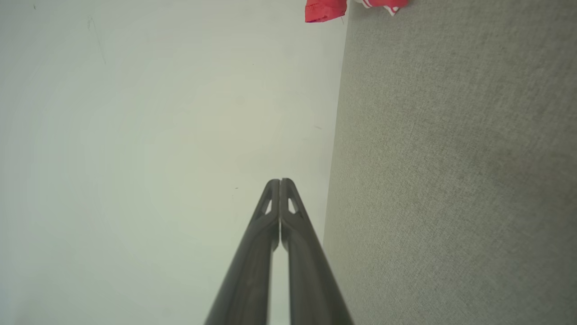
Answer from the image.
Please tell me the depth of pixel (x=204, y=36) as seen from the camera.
Around 0.496 metres

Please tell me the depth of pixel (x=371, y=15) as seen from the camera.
Around 0.260 metres

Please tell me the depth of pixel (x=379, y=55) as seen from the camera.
Around 0.243 metres

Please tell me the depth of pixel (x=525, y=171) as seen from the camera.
Around 0.109 metres

